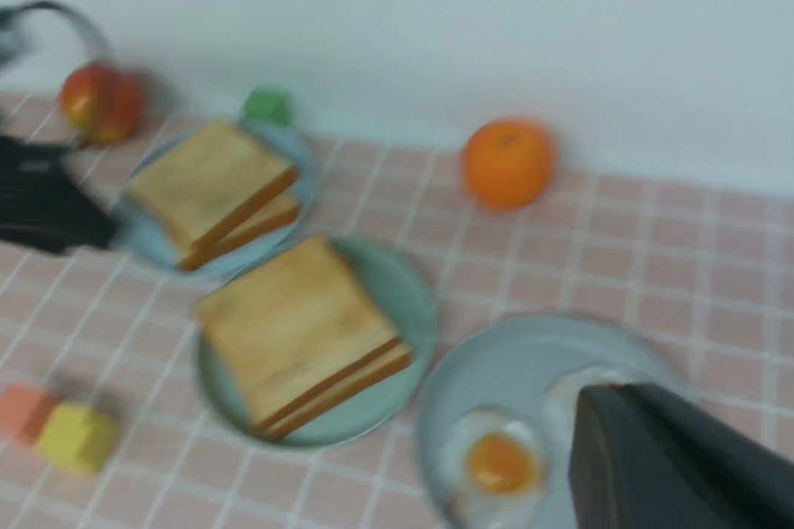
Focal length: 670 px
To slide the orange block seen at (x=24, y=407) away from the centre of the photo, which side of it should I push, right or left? right
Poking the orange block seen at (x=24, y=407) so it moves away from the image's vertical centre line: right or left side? right
